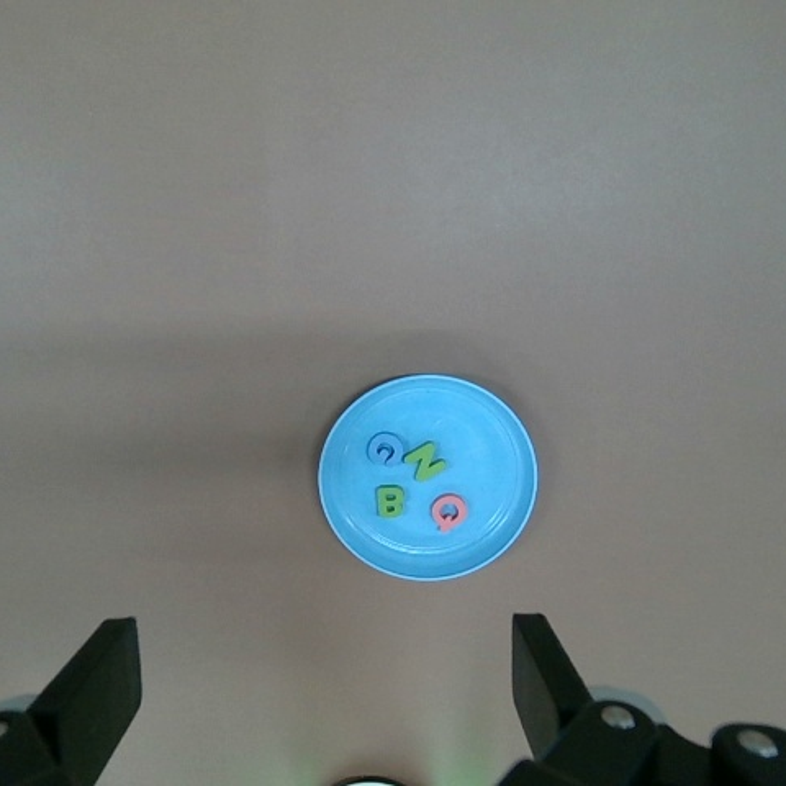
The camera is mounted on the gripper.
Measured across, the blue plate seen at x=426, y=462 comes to 19.7 cm.
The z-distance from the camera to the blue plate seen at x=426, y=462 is 58.5 cm.
